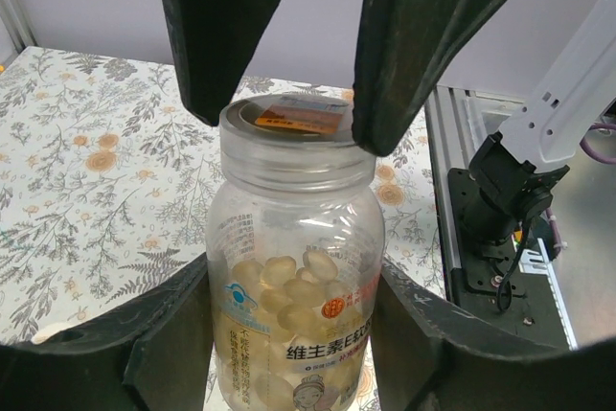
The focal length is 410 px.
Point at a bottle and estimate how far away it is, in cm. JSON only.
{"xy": [294, 229], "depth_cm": 9.7}
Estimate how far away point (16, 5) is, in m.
0.695
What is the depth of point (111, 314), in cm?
8.8
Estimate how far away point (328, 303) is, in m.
0.103
